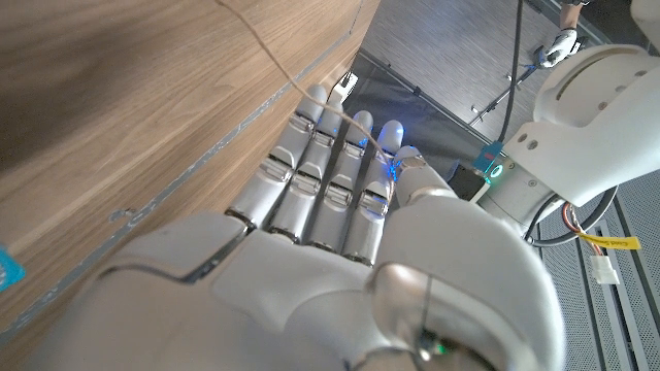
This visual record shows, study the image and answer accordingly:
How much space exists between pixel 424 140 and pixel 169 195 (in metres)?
0.874

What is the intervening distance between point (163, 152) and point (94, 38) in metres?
0.120

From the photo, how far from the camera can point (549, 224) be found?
1.604 meters

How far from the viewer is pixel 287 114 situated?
21.05 inches

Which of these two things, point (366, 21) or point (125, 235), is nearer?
point (125, 235)

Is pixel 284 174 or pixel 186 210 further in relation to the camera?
pixel 186 210

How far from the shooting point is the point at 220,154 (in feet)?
1.154

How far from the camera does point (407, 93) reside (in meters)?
1.002

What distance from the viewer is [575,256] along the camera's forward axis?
4.459ft

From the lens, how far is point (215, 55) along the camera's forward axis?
22.8cm

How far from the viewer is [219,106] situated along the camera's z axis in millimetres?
281

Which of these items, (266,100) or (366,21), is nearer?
(266,100)

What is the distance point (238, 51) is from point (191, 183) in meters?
0.179

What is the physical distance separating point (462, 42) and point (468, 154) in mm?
1192

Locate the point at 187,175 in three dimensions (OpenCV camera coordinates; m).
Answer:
(-0.195, -0.022, 0.305)

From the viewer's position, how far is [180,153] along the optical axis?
0.267 metres

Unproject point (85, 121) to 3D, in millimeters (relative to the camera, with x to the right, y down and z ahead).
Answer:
(-169, -46, 156)

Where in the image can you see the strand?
[273,58]
